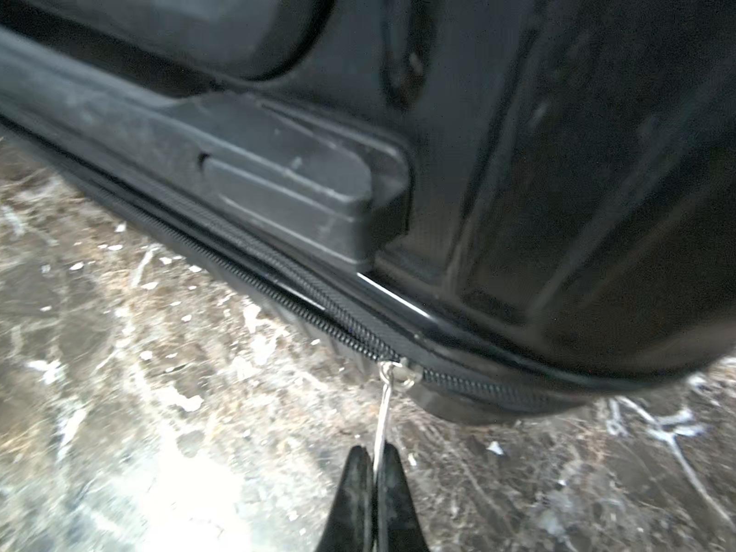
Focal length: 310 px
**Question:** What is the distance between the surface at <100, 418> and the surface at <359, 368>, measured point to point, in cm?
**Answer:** Roughly 16.9 centimeters.

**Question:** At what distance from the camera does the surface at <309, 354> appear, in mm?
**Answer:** Roughly 214 millimeters.

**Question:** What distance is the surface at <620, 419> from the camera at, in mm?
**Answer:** Roughly 192 millimeters.

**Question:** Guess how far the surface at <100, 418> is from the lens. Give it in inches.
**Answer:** Roughly 7.7 inches.

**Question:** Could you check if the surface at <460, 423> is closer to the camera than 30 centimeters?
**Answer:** Yes.

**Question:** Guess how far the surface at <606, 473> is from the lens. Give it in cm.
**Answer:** Roughly 17.8 centimeters.

